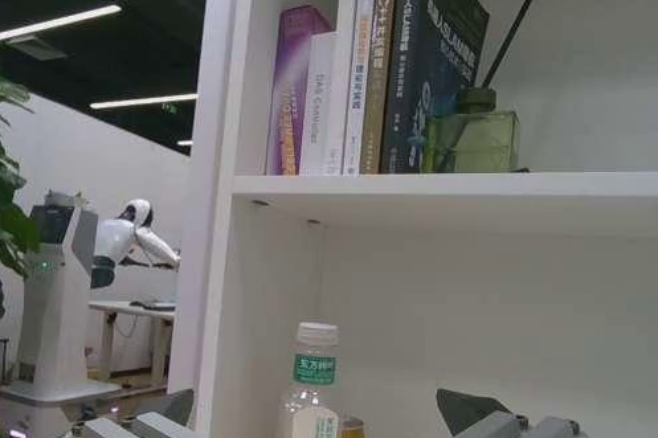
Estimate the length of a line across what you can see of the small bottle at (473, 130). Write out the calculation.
True size ≈ 9.0 cm
Edges: (426, 130), (518, 130)
Size in pixels = 518 - 426 = 92 px
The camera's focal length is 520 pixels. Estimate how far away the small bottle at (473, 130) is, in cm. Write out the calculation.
Depth = focal length × true size / size in pixels = 520 × 9.0 / 92 = 50.9 cm
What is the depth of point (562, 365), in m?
0.60
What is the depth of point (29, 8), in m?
5.27
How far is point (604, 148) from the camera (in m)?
0.59
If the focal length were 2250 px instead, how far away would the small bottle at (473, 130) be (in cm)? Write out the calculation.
Depth = focal length × true size / size in pixels = 2250 × 9.0 / 92 = 220.1 cm
